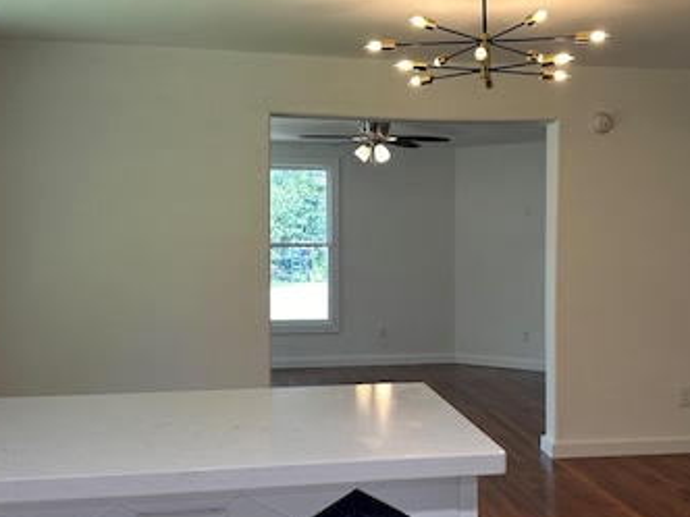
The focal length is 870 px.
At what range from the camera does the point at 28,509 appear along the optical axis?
1.17 meters

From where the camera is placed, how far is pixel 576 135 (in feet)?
16.9

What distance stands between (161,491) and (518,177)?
789cm

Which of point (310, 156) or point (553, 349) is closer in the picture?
point (553, 349)

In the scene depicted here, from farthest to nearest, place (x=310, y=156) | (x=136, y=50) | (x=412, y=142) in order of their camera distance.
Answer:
(x=310, y=156) > (x=412, y=142) > (x=136, y=50)

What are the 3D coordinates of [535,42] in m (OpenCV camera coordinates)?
(0.97, -1.10, 4.41)

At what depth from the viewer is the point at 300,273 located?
9.14 m

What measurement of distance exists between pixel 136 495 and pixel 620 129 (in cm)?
460

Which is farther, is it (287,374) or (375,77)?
(287,374)

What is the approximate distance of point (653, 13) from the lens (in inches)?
152

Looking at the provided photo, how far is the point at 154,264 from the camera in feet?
16.3

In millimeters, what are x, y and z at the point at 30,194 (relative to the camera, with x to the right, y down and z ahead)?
(-1670, -341, 4907)

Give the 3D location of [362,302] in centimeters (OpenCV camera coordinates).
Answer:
(20, 46, 918)

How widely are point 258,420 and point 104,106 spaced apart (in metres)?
3.83

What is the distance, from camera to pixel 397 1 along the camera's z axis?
376 cm

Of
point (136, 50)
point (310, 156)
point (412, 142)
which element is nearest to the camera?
point (136, 50)

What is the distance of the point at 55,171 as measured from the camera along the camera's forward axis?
492cm

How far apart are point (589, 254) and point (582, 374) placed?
0.73m

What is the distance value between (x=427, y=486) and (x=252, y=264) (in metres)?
3.85

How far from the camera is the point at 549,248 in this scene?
5.25 metres

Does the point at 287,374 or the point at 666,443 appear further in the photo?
the point at 287,374

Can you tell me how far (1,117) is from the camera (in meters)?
4.88

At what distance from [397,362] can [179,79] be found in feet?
16.5
